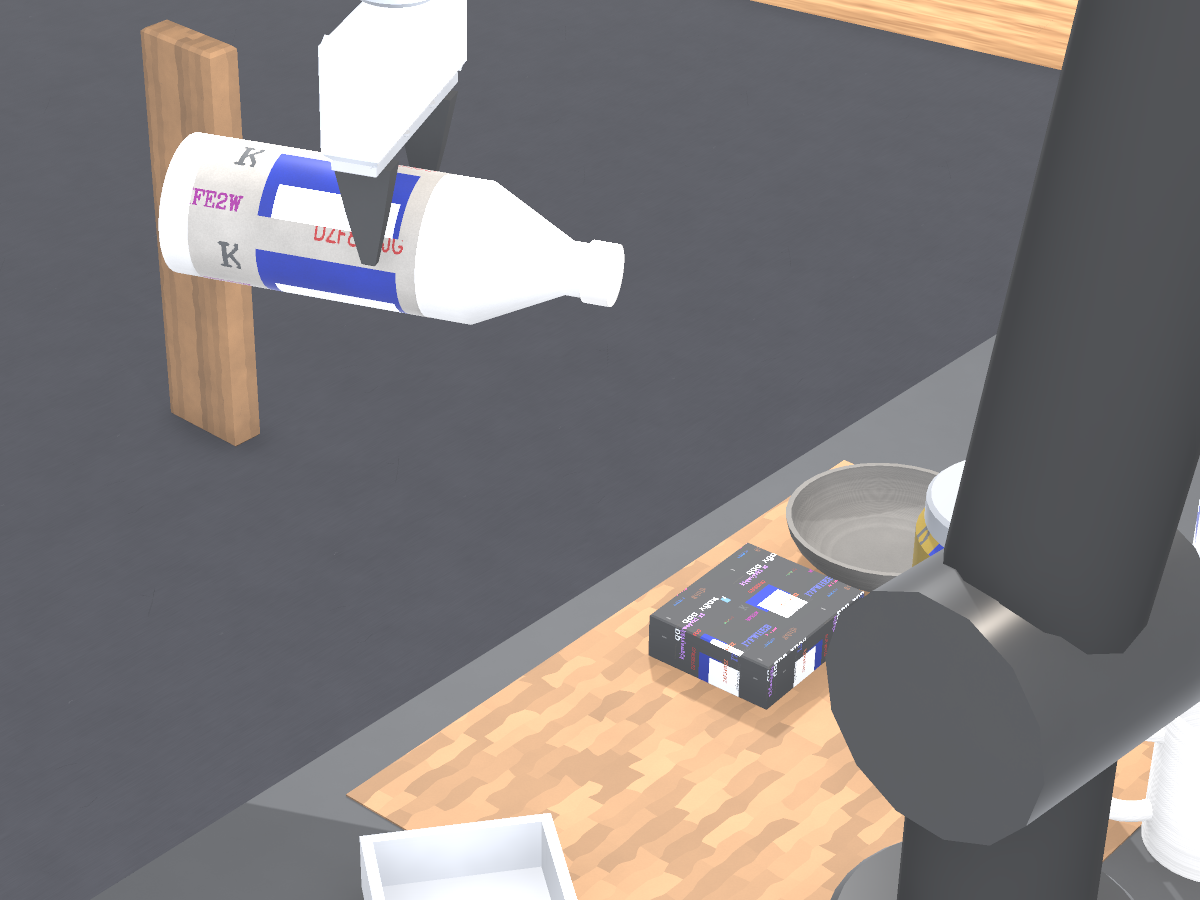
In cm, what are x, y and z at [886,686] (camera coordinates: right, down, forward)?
(11.2, 9.3, 103.8)

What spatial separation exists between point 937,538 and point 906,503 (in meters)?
0.268

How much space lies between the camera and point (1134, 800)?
4.043 ft

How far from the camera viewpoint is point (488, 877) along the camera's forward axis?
1.210 m

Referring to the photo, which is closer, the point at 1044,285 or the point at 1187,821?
the point at 1044,285

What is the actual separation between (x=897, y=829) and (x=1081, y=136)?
456mm

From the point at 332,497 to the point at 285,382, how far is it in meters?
0.266

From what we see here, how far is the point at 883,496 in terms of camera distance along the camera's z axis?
1473mm

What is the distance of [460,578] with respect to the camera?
2.804 metres

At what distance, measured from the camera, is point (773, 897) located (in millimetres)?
1205

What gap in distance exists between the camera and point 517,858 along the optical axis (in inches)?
47.69

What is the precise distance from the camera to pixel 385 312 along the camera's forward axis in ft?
10.847

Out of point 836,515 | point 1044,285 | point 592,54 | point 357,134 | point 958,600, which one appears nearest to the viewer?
point 1044,285

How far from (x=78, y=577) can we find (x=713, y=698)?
1.582 meters

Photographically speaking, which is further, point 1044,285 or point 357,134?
point 357,134

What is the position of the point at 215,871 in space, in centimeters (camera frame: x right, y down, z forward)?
(-17.7, 19.4, 121.6)

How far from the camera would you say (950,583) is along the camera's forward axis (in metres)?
1.010

